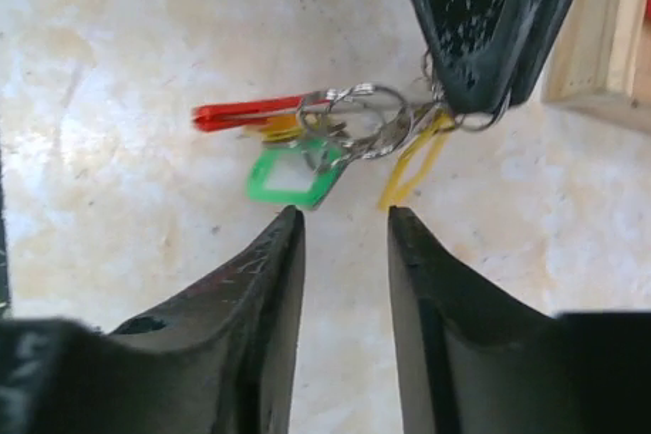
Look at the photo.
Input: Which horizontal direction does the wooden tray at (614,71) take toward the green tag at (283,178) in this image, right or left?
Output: left
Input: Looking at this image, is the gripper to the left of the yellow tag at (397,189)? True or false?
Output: true
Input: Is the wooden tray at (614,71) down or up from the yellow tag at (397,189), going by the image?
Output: up
